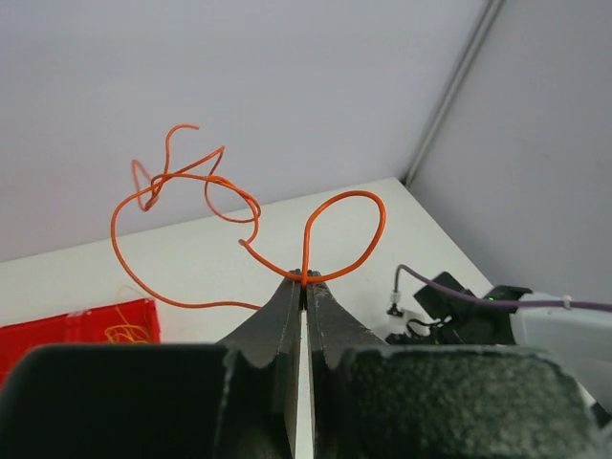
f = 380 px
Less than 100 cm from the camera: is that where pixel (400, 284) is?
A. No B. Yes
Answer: B.
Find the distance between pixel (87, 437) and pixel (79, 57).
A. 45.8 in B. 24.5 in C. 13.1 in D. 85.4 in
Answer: B.
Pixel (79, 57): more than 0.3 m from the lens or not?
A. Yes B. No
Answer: A.
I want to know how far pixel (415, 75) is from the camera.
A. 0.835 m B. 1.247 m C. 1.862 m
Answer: A.
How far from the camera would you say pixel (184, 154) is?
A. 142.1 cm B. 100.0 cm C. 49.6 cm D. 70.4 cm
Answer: D.
